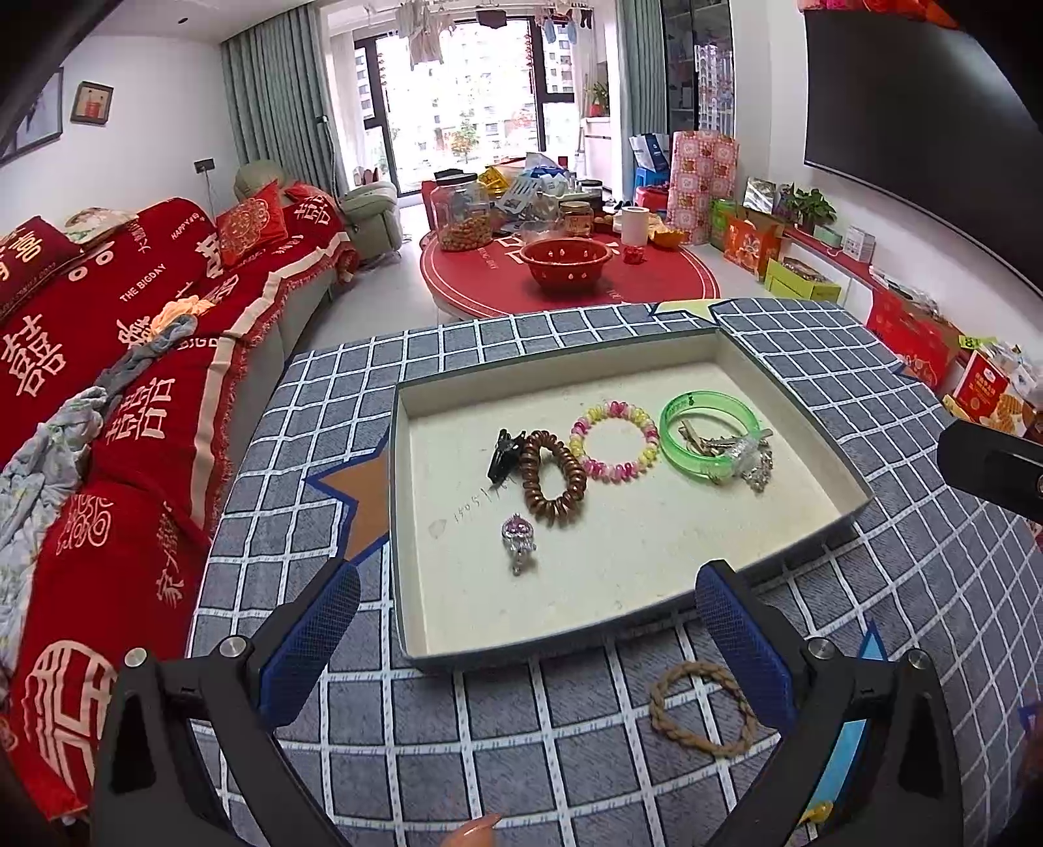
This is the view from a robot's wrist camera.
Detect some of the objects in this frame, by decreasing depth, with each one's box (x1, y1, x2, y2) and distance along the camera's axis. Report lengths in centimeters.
1. red pillow: [284, 180, 338, 208]; 181.6 cm
2. green potted plant: [791, 188, 836, 235]; 153.3 cm
3. red pillow: [216, 180, 287, 268]; 140.4 cm
4. red plastic basket: [520, 238, 612, 294]; 66.1 cm
5. black hair clip: [488, 429, 525, 486]; 25.9 cm
6. pink beaded bracelet: [569, 401, 660, 482]; 25.6 cm
7. green bangle: [658, 391, 762, 480]; 24.0 cm
8. brown braided bracelet: [518, 431, 587, 524]; 23.5 cm
9. silver pendant: [501, 513, 536, 576]; 22.5 cm
10. white shallow box: [389, 329, 872, 667]; 21.6 cm
11. brown braided bracelet: [649, 661, 757, 758]; 14.7 cm

